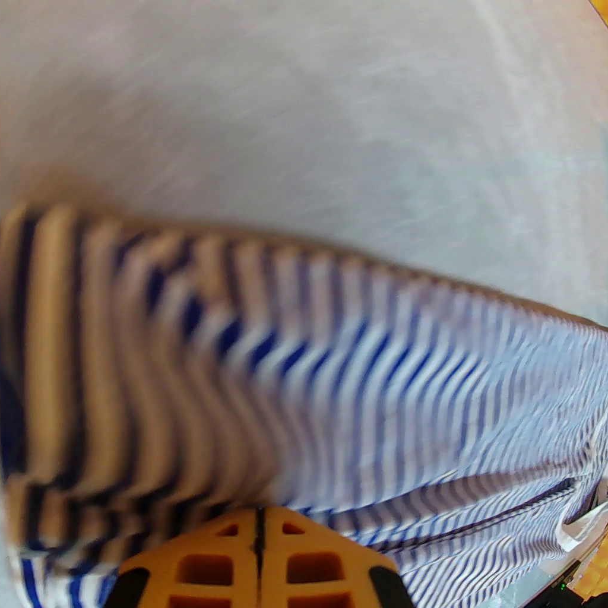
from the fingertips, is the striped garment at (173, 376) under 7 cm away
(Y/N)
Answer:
Y
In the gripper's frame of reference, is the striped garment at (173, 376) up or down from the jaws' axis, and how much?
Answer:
up by 2.7 cm
